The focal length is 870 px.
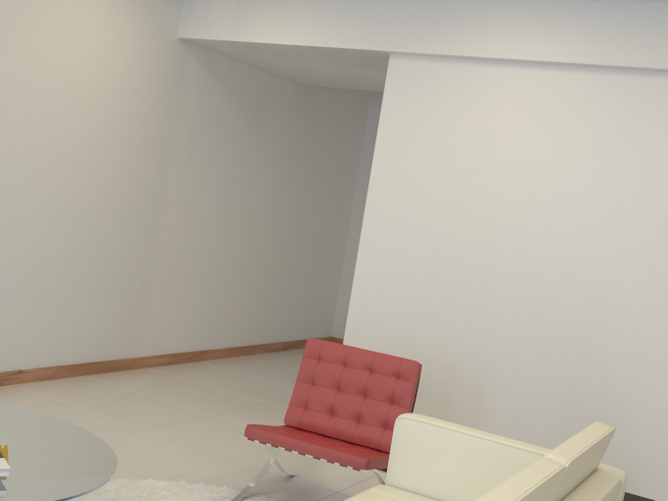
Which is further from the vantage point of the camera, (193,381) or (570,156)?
(193,381)

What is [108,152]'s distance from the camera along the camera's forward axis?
22.0ft

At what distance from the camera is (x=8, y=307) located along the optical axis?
6.16 m

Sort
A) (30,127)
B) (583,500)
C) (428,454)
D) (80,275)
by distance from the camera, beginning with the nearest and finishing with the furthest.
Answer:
1. (583,500)
2. (428,454)
3. (30,127)
4. (80,275)

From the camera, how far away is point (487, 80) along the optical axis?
590 cm

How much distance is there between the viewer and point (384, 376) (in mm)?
4873

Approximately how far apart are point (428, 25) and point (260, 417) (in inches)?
121

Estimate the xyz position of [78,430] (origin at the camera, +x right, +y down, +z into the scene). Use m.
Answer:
(-1.14, 0.80, 4.05)

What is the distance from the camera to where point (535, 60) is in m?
5.66

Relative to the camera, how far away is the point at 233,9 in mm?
6865

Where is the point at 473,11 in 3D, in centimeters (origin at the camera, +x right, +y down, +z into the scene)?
(97, -166, 588)

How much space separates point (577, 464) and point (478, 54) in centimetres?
363

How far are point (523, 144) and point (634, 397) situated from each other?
1757 mm

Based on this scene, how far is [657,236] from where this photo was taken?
5.34 m

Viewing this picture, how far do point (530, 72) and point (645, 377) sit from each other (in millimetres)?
2109

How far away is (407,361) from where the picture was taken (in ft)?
16.0

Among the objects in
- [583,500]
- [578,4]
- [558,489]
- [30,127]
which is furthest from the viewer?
[30,127]

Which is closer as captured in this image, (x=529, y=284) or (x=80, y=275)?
(x=529, y=284)

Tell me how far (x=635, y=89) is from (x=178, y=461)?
3.60 metres

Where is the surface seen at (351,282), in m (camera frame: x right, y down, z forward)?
(0.20, 0.37, 10.24)

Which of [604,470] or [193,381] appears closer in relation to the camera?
[604,470]

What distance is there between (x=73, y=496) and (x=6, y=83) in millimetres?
3439

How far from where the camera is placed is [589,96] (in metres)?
5.56
